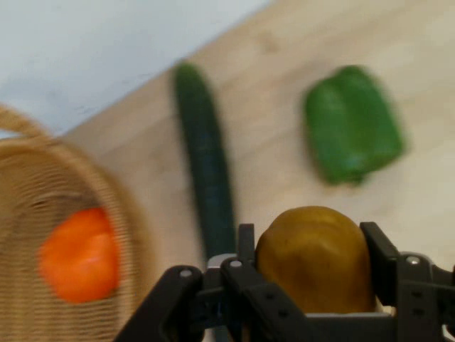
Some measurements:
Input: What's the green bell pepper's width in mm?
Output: around 63 mm
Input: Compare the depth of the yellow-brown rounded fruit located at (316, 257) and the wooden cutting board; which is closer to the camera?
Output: the yellow-brown rounded fruit
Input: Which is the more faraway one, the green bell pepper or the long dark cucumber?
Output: the long dark cucumber
